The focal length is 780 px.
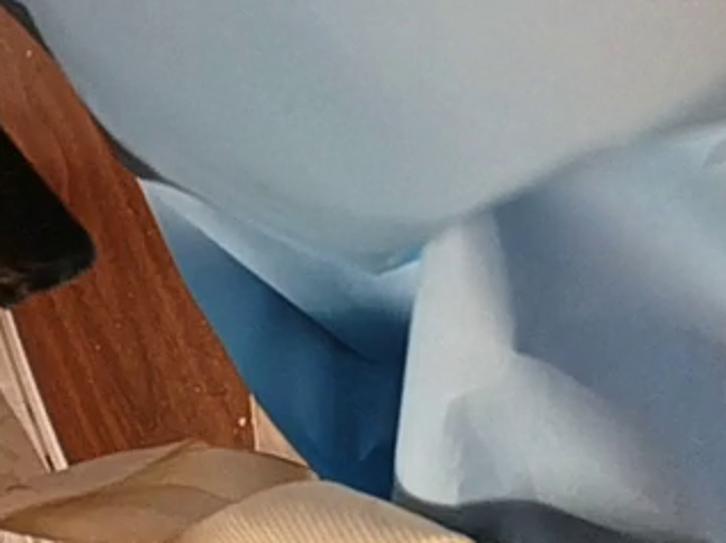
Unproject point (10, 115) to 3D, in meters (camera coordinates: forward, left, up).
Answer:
(0.401, 0.200, 0.081)

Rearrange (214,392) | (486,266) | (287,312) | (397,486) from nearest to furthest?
1. (486,266)
2. (397,486)
3. (287,312)
4. (214,392)

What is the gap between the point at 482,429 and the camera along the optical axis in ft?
0.271

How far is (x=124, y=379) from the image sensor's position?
29.3cm

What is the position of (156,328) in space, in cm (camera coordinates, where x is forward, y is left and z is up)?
(27.6, 7.5, -2.2)

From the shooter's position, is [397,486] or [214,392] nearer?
[397,486]

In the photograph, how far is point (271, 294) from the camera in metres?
0.135

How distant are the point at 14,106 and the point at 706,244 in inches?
15.89

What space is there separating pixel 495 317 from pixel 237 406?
0.177m

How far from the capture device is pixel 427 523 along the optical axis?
0.094 metres

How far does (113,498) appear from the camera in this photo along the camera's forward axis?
113 mm

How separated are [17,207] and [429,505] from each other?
6.3 cm

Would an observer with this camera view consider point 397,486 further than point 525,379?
Yes

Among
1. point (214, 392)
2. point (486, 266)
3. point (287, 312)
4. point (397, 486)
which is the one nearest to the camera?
point (486, 266)

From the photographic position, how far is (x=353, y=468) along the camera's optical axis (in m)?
0.127

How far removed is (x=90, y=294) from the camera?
0.316 m

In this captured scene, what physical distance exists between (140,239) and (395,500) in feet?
0.688

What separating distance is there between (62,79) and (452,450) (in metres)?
0.327

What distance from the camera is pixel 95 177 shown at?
0.316 meters

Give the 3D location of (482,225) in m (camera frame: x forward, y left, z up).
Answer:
(0.074, -0.011, 0.004)

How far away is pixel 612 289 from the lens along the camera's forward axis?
7.8cm

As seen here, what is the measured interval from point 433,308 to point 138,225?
228 millimetres
